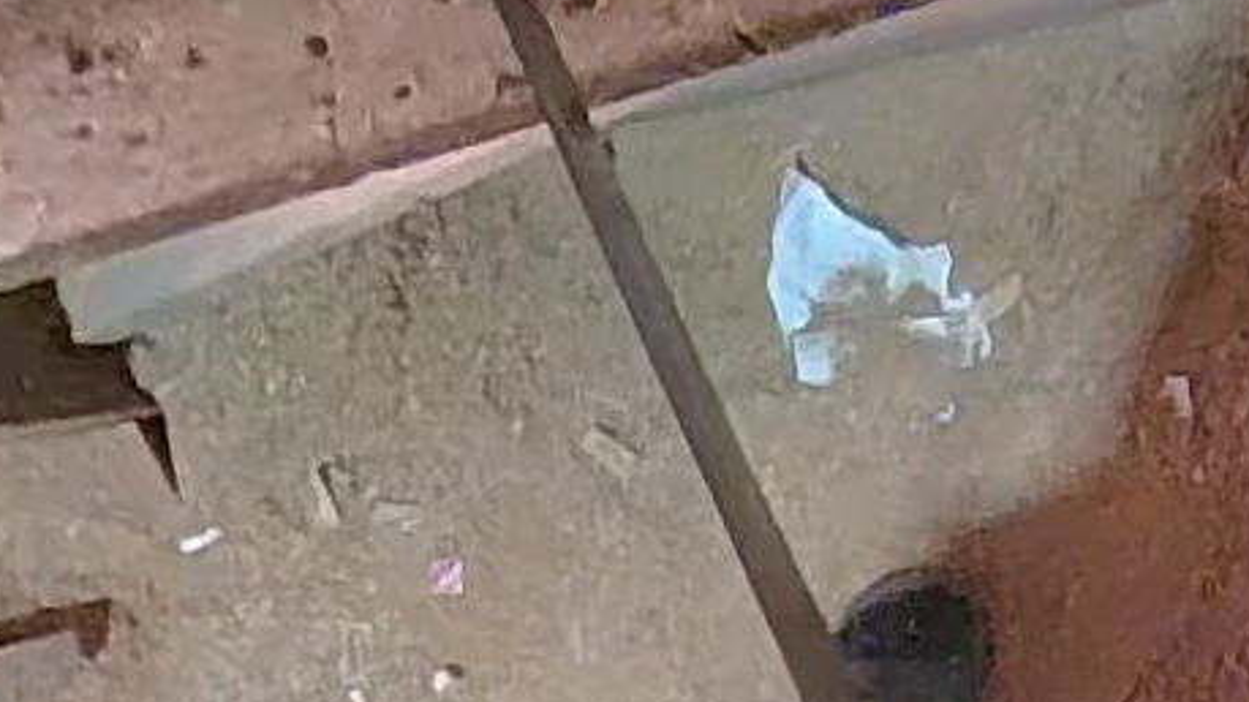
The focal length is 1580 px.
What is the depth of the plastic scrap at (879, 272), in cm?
104.7
